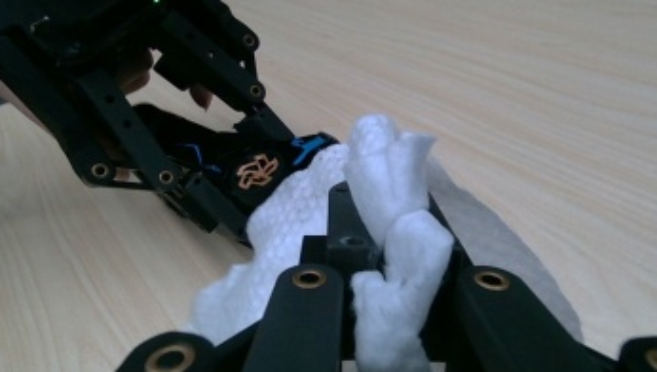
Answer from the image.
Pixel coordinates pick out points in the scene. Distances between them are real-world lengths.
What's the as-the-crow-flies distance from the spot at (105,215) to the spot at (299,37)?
23.6 cm.
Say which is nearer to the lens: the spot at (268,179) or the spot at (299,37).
The spot at (268,179).
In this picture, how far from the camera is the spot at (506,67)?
29.4 cm.
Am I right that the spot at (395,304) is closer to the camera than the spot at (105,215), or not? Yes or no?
Yes.
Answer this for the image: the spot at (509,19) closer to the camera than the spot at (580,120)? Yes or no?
No.
